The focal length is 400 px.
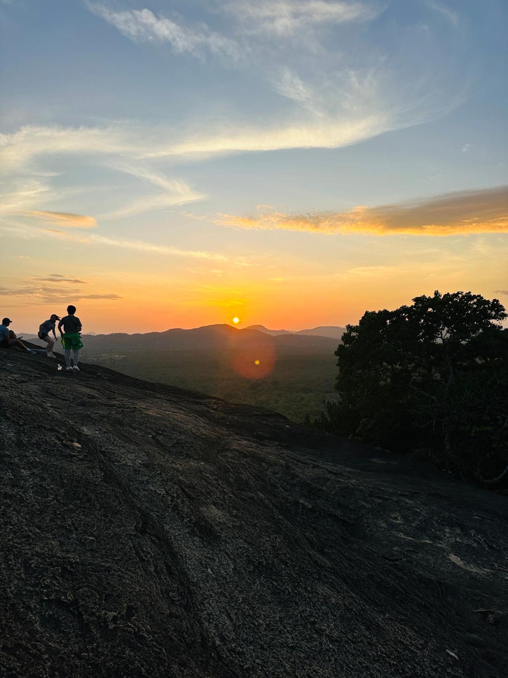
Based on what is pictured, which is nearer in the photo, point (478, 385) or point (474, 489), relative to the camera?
point (474, 489)

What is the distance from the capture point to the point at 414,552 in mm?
11547

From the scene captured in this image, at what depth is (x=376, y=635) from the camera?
7195 millimetres

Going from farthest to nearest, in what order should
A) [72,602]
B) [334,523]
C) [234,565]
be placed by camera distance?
[334,523]
[234,565]
[72,602]

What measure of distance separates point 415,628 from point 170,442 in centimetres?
759

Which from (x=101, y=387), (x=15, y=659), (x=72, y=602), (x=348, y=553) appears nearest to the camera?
(x=15, y=659)

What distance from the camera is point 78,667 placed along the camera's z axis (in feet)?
14.9

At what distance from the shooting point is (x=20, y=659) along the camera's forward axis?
4297 mm

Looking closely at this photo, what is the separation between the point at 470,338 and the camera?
81.7ft

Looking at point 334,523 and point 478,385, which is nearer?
point 334,523

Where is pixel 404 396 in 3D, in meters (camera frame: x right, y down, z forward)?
(10.28, 3.94, 27.41)

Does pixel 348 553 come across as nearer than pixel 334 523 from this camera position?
Yes

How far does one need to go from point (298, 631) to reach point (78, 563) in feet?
12.2

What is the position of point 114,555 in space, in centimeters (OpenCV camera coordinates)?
(-225, 349, 647)

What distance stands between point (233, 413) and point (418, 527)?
11584mm

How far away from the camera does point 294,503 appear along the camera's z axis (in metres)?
12.3

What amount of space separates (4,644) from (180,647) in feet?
7.42

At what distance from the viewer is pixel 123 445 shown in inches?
424

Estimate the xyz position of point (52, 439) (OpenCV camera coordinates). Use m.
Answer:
(-4.46, 2.23, 8.88)

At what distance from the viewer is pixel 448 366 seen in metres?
25.3

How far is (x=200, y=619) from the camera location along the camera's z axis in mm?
6332

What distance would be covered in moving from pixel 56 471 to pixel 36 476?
37 centimetres

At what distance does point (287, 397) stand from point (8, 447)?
58096 mm
